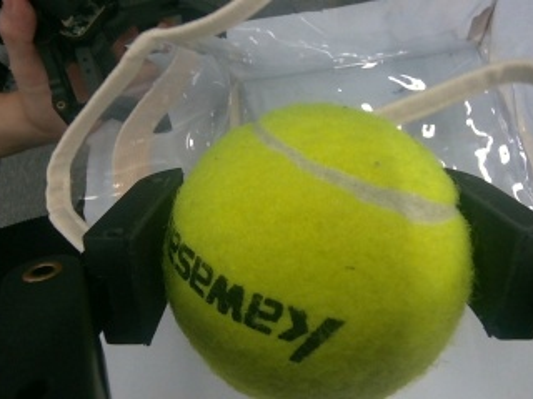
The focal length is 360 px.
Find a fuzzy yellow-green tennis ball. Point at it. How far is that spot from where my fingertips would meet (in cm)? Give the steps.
Where the fingertips would meet: at (309, 220), depth ≈ 11.2 cm
Fuzzy yellow-green tennis ball: at (315, 250), depth ≈ 6.7 cm
Forward = object depth - fingertip depth = 6.7 - 11.2 = -4.5 cm
Right of the fingertips ≈ -0.2 cm
Down from the fingertips ≈ 0.3 cm
Distance = √(forward² + right² + down²) = √((-4.5)² + (-0.2)² + 0.3²) = 4.5 cm
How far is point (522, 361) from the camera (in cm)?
25.5
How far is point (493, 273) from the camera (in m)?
0.08
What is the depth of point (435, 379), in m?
0.26
